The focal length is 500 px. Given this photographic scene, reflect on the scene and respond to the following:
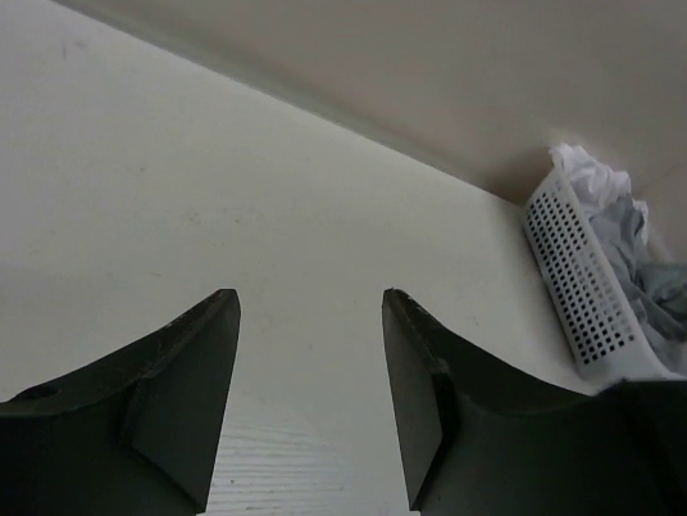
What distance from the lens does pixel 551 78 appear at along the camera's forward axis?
0.644 meters

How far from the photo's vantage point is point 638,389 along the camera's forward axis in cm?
3.5

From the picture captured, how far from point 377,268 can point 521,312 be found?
233mm

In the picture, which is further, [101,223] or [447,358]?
[101,223]

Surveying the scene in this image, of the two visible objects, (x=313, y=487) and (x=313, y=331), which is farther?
(x=313, y=331)

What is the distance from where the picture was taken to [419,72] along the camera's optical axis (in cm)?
61.4

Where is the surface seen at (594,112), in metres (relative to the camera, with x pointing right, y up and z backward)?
(0.349, 0.203, -0.701)

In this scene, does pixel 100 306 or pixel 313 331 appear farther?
pixel 313 331

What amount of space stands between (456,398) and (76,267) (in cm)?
33.4

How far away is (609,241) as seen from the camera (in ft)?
2.593

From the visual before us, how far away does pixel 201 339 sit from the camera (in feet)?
0.362

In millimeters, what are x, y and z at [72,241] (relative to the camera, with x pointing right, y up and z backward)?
(-192, 11, -344)

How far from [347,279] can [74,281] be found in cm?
24.5

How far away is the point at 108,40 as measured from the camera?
46.8 cm

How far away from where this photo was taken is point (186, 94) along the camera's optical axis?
1.616 feet

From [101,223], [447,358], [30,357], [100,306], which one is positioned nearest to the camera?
[447,358]

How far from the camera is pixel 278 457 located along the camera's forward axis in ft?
1.163

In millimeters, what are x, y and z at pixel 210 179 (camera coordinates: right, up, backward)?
(-122, 73, -453)

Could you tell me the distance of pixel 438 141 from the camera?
0.716m

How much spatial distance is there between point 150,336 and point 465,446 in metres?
0.068

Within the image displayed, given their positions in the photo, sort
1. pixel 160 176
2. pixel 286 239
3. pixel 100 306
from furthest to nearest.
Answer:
pixel 286 239 → pixel 160 176 → pixel 100 306

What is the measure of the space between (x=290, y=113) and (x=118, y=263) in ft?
0.982

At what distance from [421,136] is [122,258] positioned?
0.468 metres
